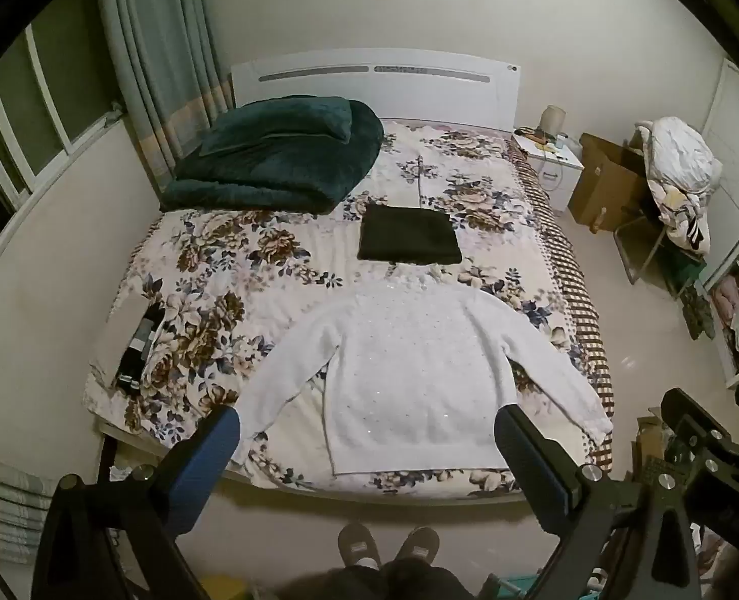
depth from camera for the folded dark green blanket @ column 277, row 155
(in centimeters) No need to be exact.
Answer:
~107 cm
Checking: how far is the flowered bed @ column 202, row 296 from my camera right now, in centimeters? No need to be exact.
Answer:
~87 cm
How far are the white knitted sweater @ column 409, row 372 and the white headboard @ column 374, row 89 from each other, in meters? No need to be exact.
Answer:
~1.66 m
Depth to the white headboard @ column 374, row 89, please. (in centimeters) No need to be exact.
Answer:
~155 cm
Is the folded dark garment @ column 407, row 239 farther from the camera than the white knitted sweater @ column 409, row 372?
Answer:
Yep
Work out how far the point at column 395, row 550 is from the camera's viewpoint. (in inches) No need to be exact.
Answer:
~32 in
